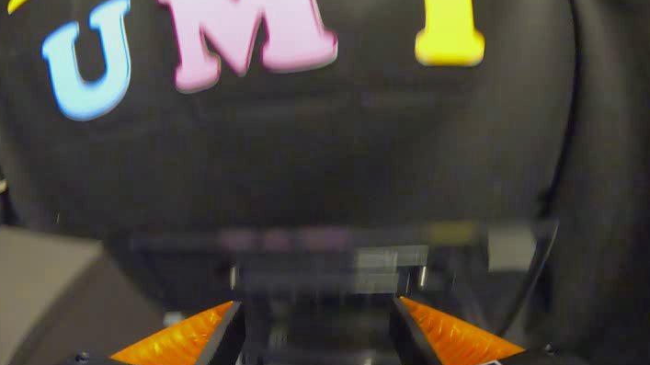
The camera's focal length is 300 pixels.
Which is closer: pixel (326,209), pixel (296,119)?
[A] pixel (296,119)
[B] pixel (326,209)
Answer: [A]
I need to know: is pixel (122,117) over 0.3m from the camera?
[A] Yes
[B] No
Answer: [A]
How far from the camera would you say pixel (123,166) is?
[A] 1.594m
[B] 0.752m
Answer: [B]
